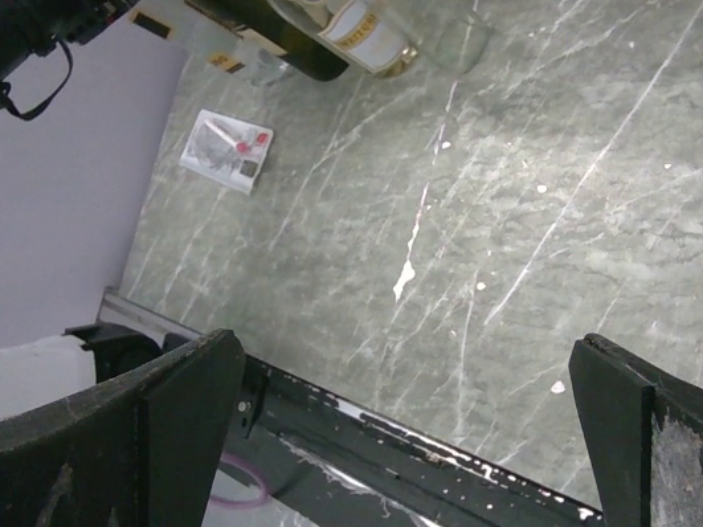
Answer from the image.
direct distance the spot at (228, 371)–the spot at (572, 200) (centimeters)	36.2
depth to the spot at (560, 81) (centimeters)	46.4
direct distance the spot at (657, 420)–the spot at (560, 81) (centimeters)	43.5
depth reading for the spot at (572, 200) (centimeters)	43.5
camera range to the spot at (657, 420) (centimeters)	8.7
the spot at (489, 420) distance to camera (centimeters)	44.6
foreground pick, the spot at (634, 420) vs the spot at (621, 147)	spot at (634, 420)
